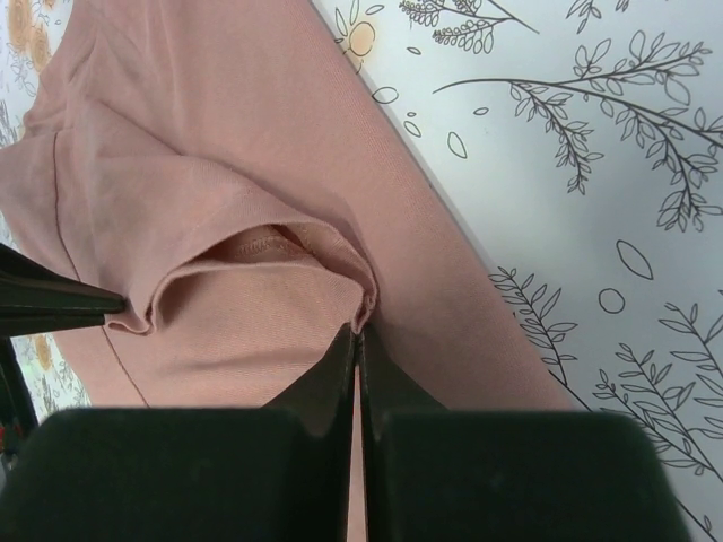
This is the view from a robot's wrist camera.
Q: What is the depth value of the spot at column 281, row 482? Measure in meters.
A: 0.034
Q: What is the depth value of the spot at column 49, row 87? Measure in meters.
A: 0.271
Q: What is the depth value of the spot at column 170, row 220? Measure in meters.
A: 0.185
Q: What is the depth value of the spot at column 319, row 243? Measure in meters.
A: 0.152
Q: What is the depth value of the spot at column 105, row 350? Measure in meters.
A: 0.222
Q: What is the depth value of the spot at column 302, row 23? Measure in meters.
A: 0.155
